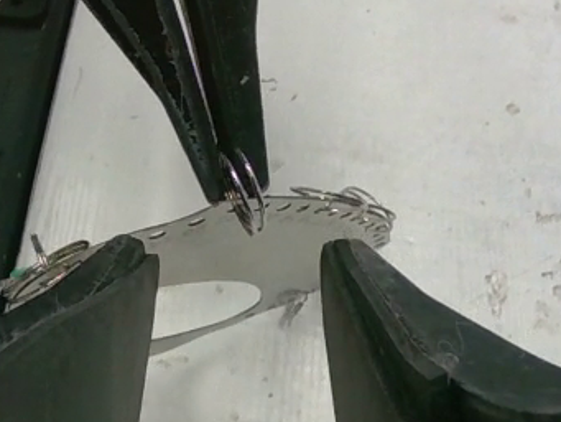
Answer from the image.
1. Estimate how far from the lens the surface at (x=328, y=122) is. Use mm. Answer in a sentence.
The distance between the lens and the surface at (x=328, y=122) is 370 mm.
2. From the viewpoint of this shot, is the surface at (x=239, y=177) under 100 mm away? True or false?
false
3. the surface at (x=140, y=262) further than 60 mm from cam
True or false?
true
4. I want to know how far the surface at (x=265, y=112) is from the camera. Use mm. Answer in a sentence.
The camera sees the surface at (x=265, y=112) at a depth of 368 mm.
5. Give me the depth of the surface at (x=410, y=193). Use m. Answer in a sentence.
Relative to the camera, the surface at (x=410, y=193) sits at a depth of 0.360 m.
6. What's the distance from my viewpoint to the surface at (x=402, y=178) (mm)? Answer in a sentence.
The surface at (x=402, y=178) has a depth from the camera of 363 mm.
